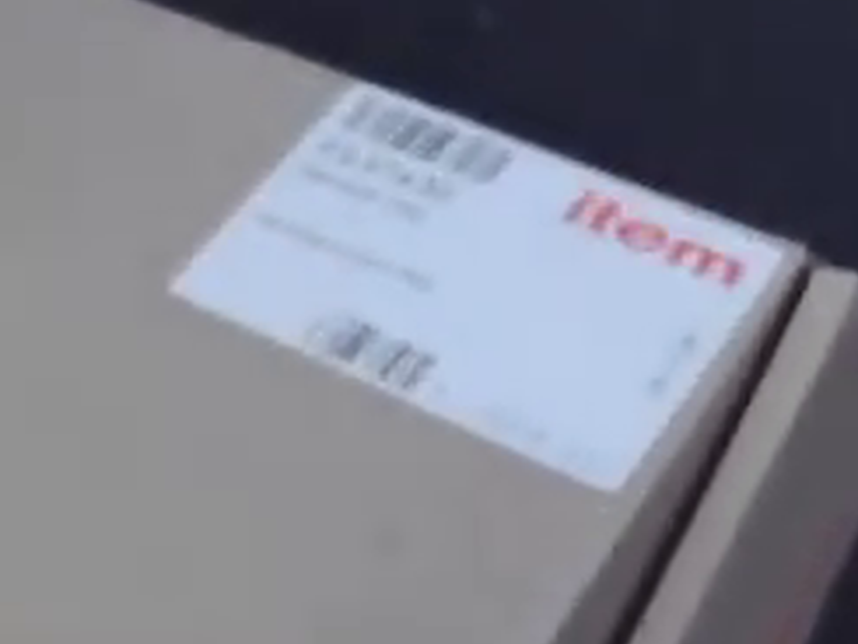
Question: Report the depth value at the white label at (534,299). (Unit: cm) Number only.
Answer: 25.8

Question: Report the depth value at the box at (369,484). (Unit: cm) Number only.
Answer: 25.1

Question: The white label at (534,299): how wide in cm? Number only.
Answer: 4.0

